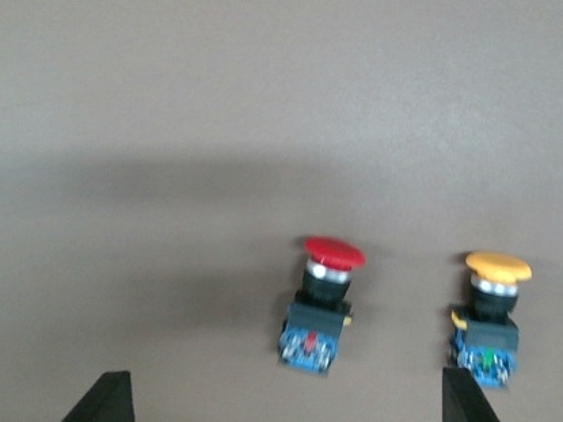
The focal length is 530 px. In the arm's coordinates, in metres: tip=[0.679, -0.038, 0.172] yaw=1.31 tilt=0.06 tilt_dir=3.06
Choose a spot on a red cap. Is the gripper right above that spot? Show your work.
Red cap: at (333, 253)
Going straight down, the gripper lands at: (304, 274)
Gap right in the image ≈ 0.016 m
Gap up in the image ≈ 0.013 m
Image right, in the arm's axes = (cos(yaw), sin(yaw)) = (cos(1.31), sin(1.31)) = (0.258, 0.966)
Image up, in the arm's axes = (-sin(yaw), cos(yaw)) = (-0.966, 0.258)
Move = gap right * image right + gap up * image up = 0.016 * (0.258, 0.966) + 0.013 * (-0.966, 0.258) = (-0.008, 0.019) m
Target = tip + move = (0.679, -0.038) + (-0.008, 0.019) = (0.671, -0.019) m
Length of the move = sqrt((-0.008)^2 + 0.019^2) = 0.021 m
Lined up (within 0.02 m)? 0.021 >= 0.02, so no
